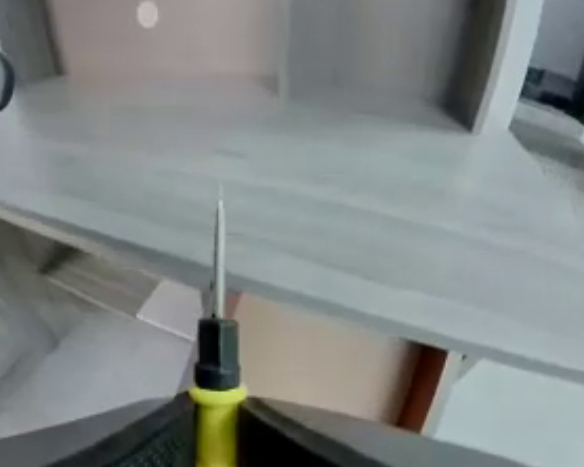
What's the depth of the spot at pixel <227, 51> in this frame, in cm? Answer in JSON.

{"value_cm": 49.6}

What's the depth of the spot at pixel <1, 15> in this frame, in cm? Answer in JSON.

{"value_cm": 38.4}

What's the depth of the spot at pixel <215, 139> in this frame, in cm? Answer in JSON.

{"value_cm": 27.9}

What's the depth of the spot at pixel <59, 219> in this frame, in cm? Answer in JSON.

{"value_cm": 17.3}

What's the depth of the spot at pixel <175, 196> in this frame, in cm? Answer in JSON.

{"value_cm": 20.1}

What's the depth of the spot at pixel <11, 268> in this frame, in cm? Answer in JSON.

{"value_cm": 58.1}

